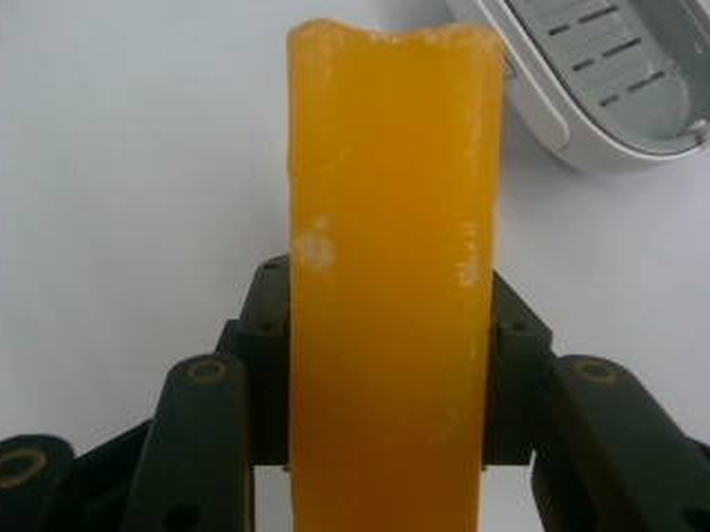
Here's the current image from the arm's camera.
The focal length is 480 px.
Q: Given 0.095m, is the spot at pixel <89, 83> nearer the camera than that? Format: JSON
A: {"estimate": false}
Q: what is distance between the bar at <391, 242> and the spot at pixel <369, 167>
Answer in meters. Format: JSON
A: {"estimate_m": 0.011}
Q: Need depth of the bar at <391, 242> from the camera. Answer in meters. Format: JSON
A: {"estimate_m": 0.070}
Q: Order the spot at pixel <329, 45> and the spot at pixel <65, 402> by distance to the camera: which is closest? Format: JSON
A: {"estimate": "spot at pixel <329, 45>"}
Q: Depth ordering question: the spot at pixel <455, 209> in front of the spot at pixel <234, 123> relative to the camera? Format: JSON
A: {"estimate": true}
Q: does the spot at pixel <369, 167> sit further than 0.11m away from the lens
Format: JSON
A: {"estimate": false}
